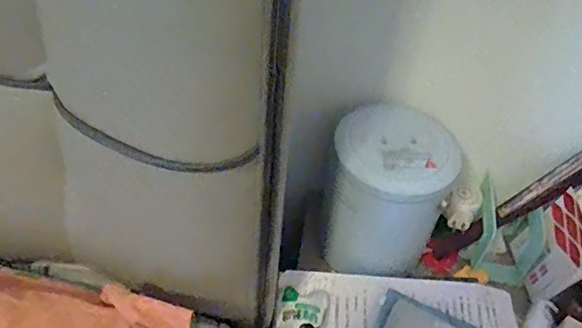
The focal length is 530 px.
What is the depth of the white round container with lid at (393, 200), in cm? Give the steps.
Edge pixels: (393, 104), (393, 276)
True size ≈ 21.7 cm
Size in the image = 276 - 104 = 172 px
Depth = focal length * true size / size in the image = 530 * 21.7 / 172 = 66.9 cm
